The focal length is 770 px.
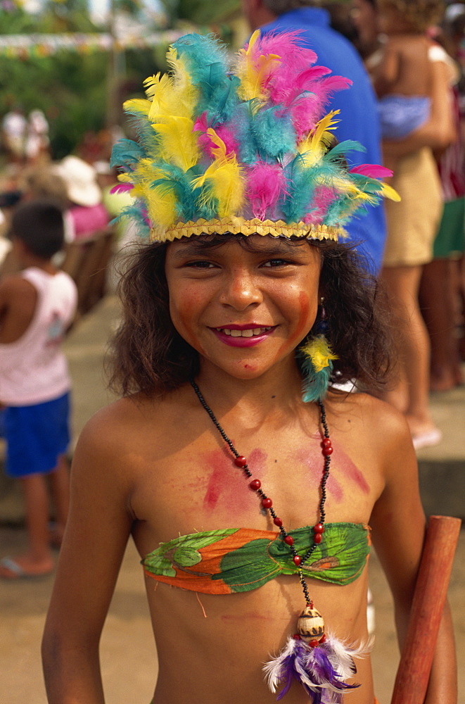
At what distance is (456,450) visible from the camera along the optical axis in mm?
3697

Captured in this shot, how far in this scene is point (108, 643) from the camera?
3.02 meters

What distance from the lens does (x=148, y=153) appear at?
1420 mm

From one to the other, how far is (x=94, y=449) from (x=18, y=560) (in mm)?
2376

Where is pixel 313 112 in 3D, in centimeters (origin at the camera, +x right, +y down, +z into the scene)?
(15, -44, 140)

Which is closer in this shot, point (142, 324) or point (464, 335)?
point (142, 324)

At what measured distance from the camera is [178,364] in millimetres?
1581

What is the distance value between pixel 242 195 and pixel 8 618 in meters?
2.51

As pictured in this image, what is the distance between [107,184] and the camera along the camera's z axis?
884cm

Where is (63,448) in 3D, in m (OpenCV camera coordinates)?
(-0.82, 0.47, 3.72)

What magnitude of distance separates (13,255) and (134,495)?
397cm

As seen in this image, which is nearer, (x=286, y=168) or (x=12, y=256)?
(x=286, y=168)

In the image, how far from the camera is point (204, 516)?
1436 millimetres

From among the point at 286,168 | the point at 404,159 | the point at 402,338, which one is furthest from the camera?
the point at 404,159

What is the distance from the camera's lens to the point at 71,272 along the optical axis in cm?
617

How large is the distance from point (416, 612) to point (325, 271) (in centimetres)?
72

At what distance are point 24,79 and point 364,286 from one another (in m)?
40.0

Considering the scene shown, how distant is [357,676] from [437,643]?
0.19m

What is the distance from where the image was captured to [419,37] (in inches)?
136

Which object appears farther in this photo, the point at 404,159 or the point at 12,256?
the point at 12,256

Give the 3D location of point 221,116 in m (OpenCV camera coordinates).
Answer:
(-0.02, -0.42, 1.36)

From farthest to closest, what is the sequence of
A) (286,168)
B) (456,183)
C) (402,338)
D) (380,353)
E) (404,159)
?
1. (456,183)
2. (404,159)
3. (402,338)
4. (380,353)
5. (286,168)

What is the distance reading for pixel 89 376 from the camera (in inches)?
208
